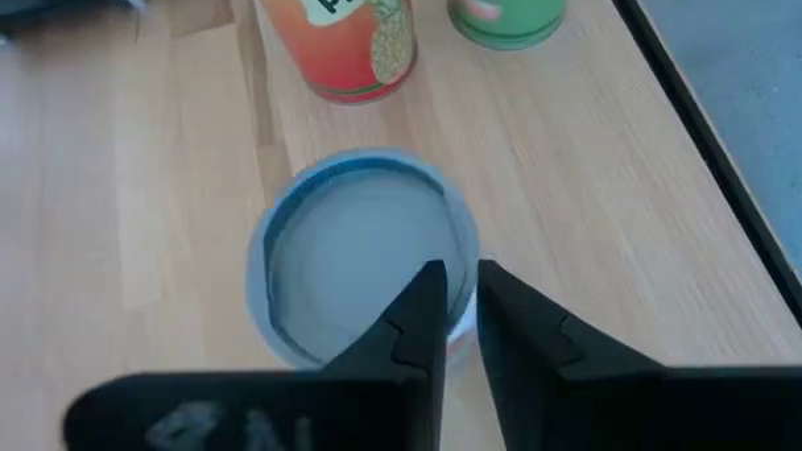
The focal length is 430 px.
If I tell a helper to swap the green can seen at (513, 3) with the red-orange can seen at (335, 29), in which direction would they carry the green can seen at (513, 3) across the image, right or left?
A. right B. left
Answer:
B. left
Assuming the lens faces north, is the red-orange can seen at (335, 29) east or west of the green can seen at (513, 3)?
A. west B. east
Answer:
A. west
